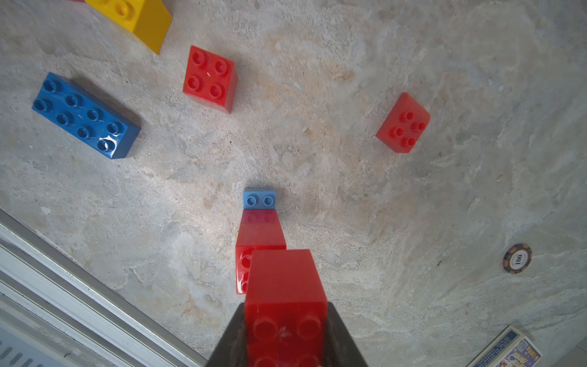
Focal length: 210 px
Which is farther from the robot gripper's fingertips: the light blue brick near 259,197, or the poker chip?
Answer:
The poker chip.
The card box near 505,353 vs. the red brick near 286,286: which is closer to the gripper fingertips?
Answer:
The red brick.
